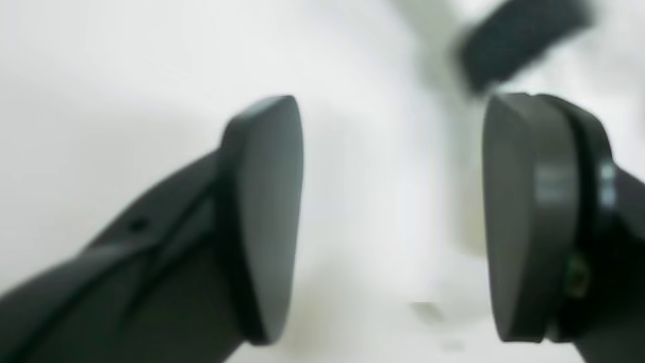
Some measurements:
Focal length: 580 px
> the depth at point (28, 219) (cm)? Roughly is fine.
31 cm.
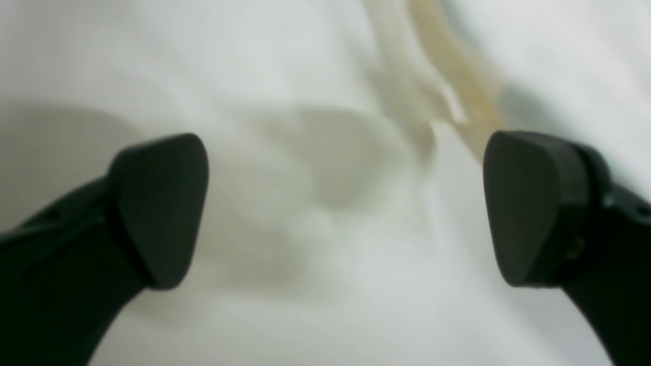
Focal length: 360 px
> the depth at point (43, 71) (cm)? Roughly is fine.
16 cm.
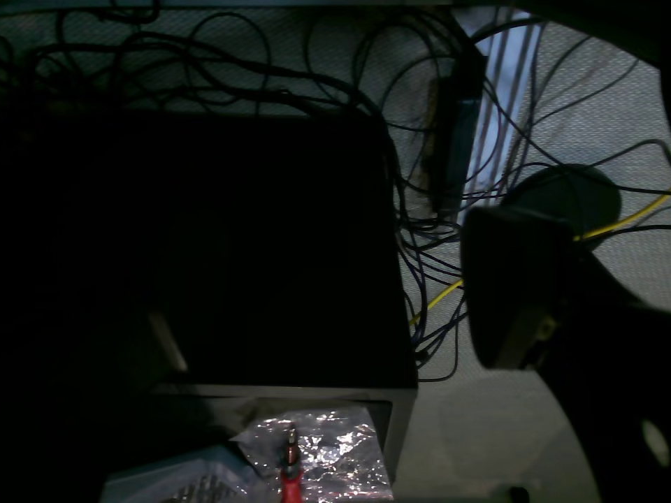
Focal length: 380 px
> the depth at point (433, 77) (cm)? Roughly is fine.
57 cm.
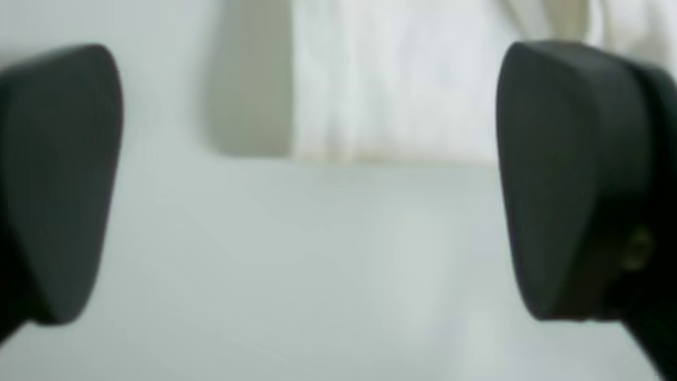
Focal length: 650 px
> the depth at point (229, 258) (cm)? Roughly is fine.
21 cm.
